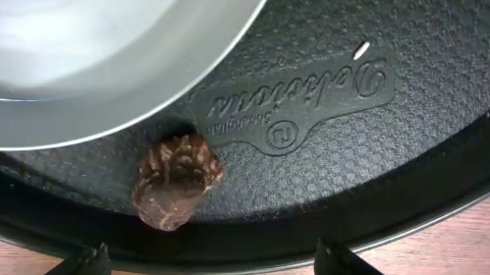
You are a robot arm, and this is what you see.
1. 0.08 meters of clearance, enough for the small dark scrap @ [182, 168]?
yes
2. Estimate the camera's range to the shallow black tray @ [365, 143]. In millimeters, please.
146 millimeters
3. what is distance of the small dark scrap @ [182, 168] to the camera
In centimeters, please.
12.7 centimeters
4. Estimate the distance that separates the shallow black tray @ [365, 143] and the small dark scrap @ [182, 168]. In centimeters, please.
8.5 centimeters
